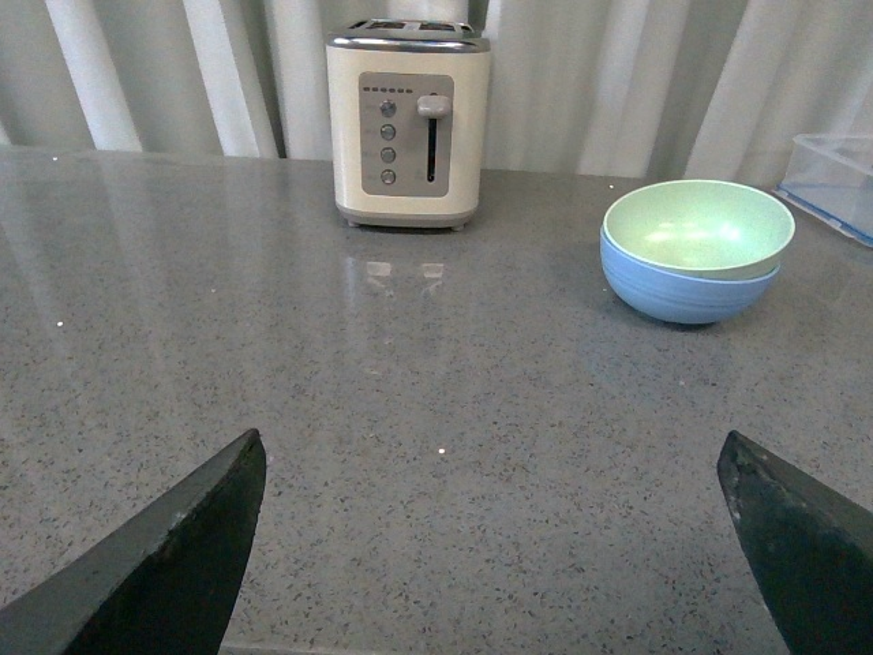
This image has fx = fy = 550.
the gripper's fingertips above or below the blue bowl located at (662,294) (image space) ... Below
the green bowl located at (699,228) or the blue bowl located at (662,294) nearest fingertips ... The blue bowl
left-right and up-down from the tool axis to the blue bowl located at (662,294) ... 152 mm right and 98 mm down
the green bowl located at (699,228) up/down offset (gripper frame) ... 83 mm down
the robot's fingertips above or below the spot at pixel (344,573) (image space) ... Above
